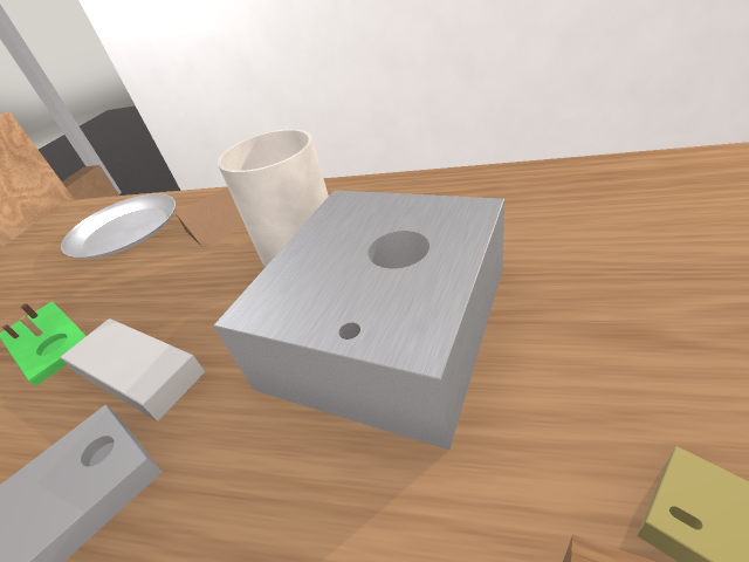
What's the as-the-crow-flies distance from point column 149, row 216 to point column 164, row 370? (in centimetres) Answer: 31.2 centimeters
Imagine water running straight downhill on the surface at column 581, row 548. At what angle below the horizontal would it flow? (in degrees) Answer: 0°
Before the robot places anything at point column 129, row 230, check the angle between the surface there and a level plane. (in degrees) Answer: 0°
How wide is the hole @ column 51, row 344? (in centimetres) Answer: 2.5 centimeters
